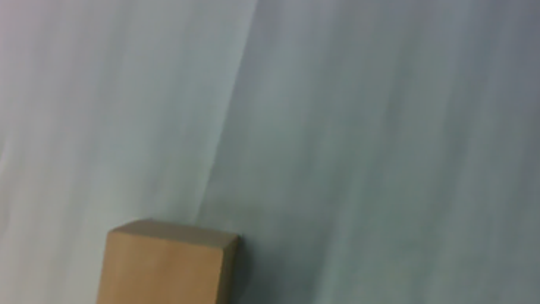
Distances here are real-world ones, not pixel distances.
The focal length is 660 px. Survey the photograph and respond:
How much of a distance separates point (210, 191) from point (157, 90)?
6.4cm

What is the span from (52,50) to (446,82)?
8.71 inches

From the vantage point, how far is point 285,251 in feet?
1.218

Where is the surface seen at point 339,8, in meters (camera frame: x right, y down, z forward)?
(0.039, -0.079, 0.371)

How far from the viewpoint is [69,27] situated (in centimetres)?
37.7

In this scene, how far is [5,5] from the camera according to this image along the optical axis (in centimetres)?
37.9

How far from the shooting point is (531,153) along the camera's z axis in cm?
36.6

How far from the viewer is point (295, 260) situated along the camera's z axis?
0.371 m

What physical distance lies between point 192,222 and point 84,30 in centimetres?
12.4

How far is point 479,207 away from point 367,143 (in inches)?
2.81

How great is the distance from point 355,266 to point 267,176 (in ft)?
0.232

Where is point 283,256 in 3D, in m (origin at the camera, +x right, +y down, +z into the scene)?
(0.008, 0.059, 0.371)

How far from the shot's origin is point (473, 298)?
0.367 meters

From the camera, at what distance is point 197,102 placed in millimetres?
374

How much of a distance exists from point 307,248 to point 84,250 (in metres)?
0.127

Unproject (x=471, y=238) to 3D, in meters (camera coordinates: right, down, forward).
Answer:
(0.112, 0.048, 0.367)

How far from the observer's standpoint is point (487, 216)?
0.367 m

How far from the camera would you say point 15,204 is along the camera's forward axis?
0.378m
